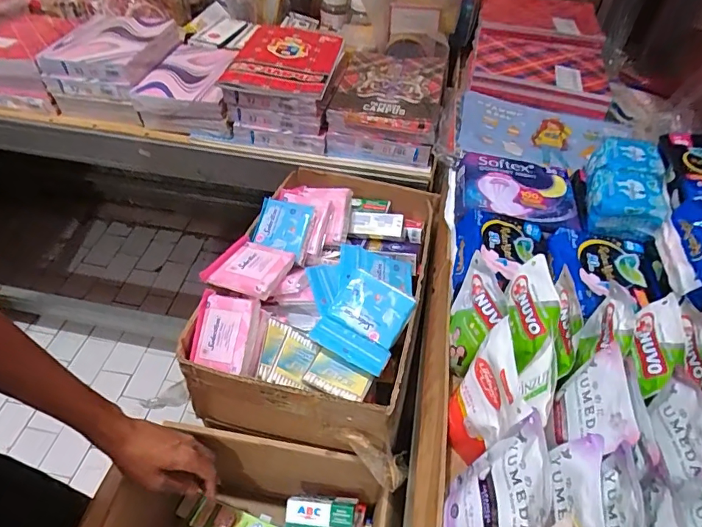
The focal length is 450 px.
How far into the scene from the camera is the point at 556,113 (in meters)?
0.857

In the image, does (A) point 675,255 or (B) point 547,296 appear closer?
(B) point 547,296

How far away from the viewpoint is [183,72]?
0.820m

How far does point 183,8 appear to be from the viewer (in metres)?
1.089

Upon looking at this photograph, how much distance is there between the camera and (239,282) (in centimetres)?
58.1

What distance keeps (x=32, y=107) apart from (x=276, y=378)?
706mm

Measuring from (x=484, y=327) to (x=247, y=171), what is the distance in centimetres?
53.1

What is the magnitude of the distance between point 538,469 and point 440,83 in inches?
27.01

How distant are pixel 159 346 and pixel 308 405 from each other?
1030 mm

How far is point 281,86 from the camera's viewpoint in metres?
0.739

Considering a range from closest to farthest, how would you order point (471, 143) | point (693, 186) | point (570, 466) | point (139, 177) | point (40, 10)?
point (570, 466) → point (693, 186) → point (471, 143) → point (40, 10) → point (139, 177)

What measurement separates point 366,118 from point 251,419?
0.487 meters

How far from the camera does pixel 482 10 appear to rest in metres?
1.076

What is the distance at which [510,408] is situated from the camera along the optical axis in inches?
13.95

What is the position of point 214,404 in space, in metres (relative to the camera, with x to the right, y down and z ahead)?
(-0.173, 0.178, 0.571)

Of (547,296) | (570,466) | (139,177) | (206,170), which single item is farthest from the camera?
(139,177)

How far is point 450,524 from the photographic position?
1.252 feet

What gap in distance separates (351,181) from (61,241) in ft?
4.556

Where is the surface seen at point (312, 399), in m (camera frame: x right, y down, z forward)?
(-0.043, 0.153, 0.508)

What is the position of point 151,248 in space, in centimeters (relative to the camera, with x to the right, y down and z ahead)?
(-73.2, -5.5, 166.2)

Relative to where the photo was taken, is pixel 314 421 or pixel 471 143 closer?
pixel 314 421

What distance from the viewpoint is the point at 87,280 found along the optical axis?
62.59 inches

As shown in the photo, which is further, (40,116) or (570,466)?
(40,116)
